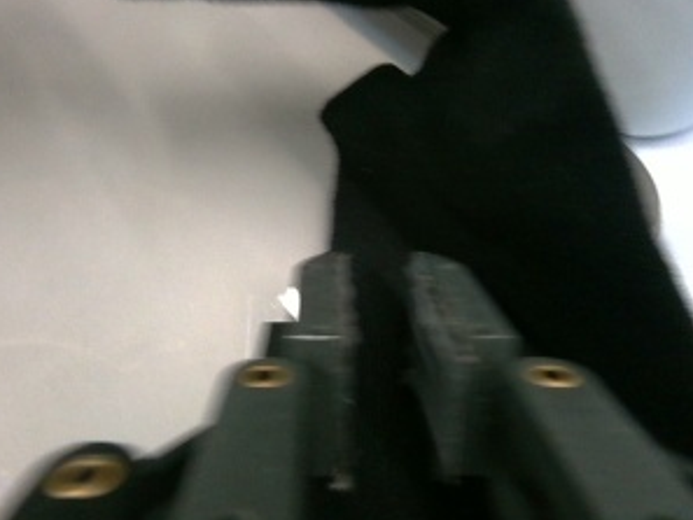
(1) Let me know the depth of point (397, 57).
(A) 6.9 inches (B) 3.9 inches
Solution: A
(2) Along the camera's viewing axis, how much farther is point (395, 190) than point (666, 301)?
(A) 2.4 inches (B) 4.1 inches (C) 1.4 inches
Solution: C
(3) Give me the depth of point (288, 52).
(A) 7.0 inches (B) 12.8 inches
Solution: A
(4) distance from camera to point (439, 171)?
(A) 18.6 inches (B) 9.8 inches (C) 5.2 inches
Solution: C
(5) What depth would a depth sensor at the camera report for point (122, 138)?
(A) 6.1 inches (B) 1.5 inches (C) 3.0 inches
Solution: A
